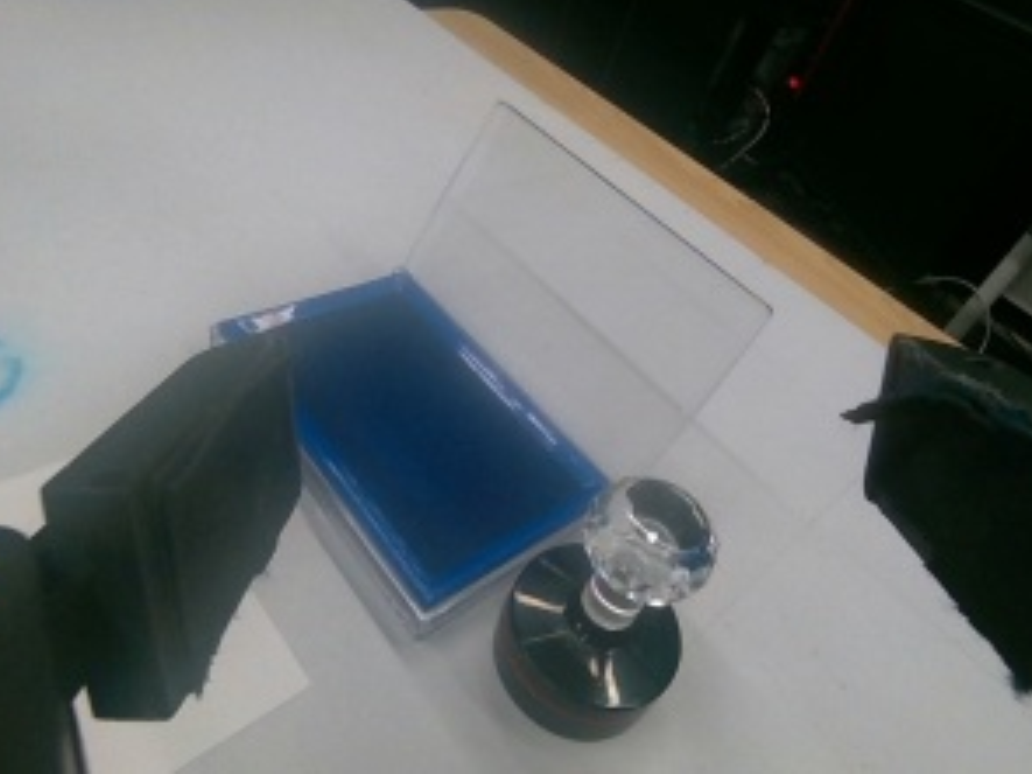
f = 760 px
- Any idea how wide the crystal knob is? Answer in centimeters. Roughly is fine.
- around 3 cm
